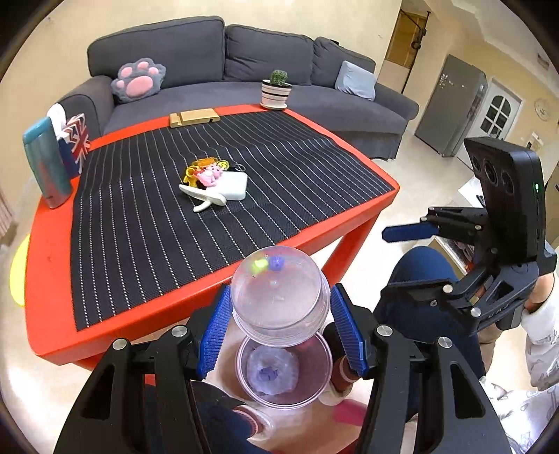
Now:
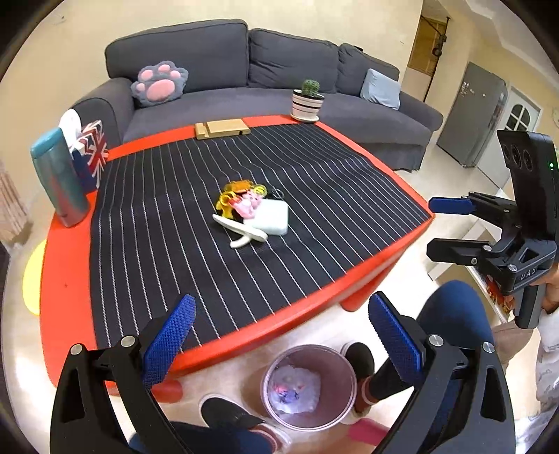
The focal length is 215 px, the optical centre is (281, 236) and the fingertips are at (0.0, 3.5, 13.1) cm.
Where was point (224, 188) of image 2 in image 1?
[191, 164]
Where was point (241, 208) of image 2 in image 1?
[203, 177]
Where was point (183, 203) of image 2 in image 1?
[155, 180]
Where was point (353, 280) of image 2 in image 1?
[308, 238]
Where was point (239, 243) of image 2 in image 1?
[201, 207]
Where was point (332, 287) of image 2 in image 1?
[286, 243]
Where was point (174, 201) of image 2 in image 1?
[147, 178]
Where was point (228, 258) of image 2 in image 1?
[191, 222]
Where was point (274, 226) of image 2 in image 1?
[233, 192]
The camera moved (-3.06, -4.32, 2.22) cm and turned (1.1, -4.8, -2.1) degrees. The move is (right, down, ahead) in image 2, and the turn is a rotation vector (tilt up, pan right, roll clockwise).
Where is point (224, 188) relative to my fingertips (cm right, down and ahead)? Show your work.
Same point in image 1: (191, 164)
Lens distortion: too large to triangulate
Depth ≈ 31.5 cm
Right of the camera ≈ -8.8 cm
Down from the camera ≈ -7.4 cm
From the fingertips = (right, down, depth) − fingertips = (-8.8, -7.4, 31.5) − (0.0, 3.5, 13.1) = (-8.8, -10.9, 18.4) cm
Between the fingers? no
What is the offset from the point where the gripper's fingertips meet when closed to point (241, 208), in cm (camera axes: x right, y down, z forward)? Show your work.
Same point in image 1: (203, 177)
Lens distortion: too large to triangulate
Depth ≈ 26.4 cm
Right of the camera ≈ -5.1 cm
Down from the camera ≈ -3.5 cm
From the fingertips = (right, down, depth) − fingertips = (-5.1, -3.5, 26.4) − (0.0, 3.5, 13.1) = (-5.1, -7.0, 13.3) cm
Between the fingers? no
